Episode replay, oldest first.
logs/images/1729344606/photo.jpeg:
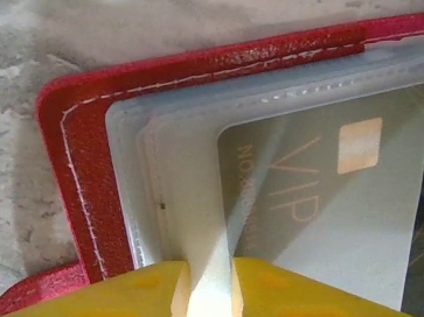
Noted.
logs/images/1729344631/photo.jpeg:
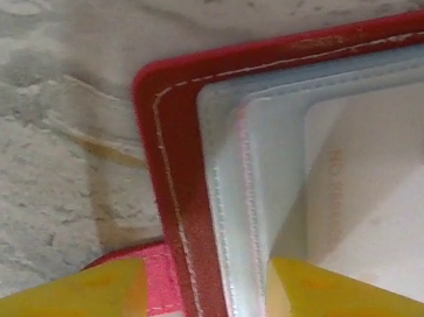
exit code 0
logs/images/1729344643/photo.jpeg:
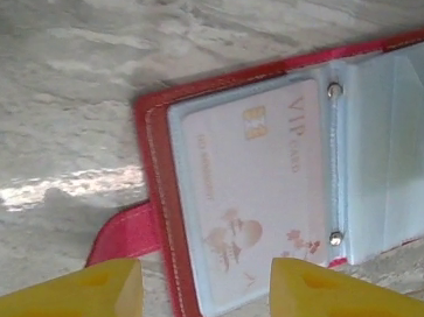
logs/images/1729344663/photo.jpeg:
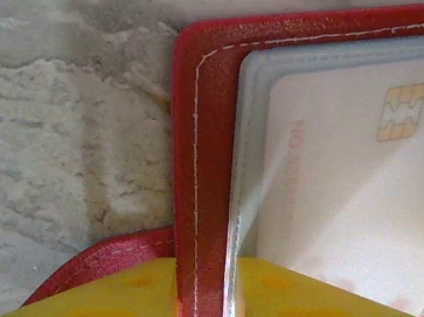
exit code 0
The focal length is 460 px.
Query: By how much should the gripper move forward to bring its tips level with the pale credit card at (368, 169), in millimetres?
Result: Moving straight along its axis, the tool tip reaches the level of the pale credit card at (368, 169) after 6 mm.
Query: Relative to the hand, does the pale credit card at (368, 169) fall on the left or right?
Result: From the hand's current position, the pale credit card at (368, 169) is to the right.
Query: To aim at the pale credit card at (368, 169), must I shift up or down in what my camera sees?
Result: Judging by the wrist camera, the tool tip reaches alignment with the pale credit card at (368, 169) by moving up.
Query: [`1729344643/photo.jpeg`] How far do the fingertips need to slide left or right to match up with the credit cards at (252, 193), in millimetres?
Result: The left/right gap between the gripper fingers and the credit cards at (252, 193) measures 18 mm to the right.
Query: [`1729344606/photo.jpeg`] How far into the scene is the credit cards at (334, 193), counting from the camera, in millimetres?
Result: From the lens, the credit cards at (334, 193) are about 90 mm away.
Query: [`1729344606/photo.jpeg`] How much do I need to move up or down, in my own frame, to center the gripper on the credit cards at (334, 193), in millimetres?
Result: The up/down offset of the credit cards at (334, 193) from the tool axis, in the tool frame, is 18 mm up.
